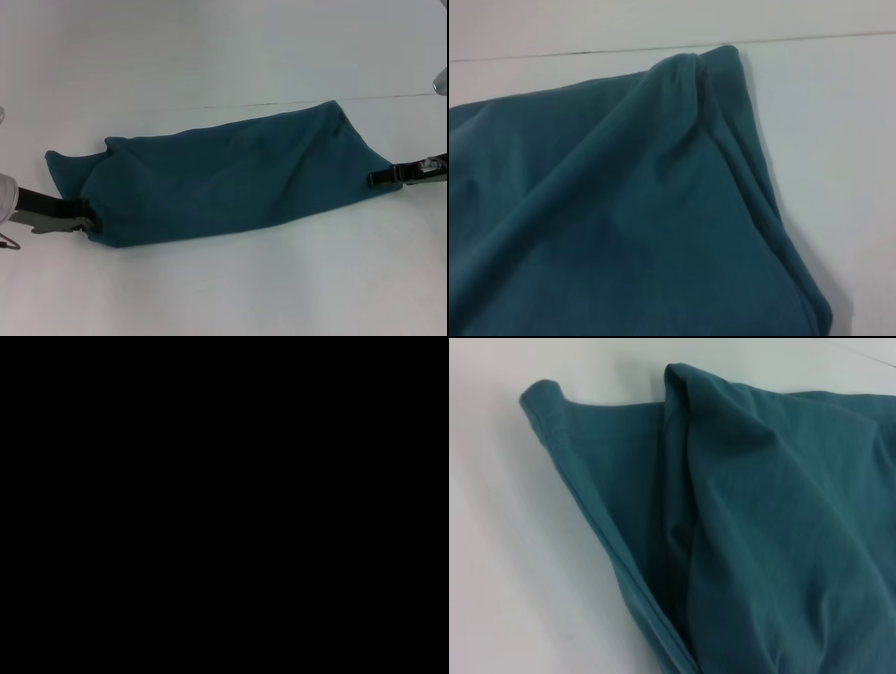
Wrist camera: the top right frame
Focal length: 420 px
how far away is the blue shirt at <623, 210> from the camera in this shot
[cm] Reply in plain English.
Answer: Along the camera's viewing axis, the blue shirt at <623, 210> is 25.3 centimeters out.
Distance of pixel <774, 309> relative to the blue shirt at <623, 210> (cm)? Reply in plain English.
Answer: The 3D distance between the blue shirt at <623, 210> and pixel <774, 309> comes to 10.1 centimeters.
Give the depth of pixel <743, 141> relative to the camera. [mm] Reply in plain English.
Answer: From the lens, pixel <743, 141> is about 268 millimeters away.
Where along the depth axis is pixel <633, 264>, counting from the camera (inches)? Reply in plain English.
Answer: Looking through the camera, pixel <633, 264> is about 9.4 inches away.
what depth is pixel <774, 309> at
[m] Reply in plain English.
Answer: The estimated depth of pixel <774, 309> from the camera is 0.208 meters.
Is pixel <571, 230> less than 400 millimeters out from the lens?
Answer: yes
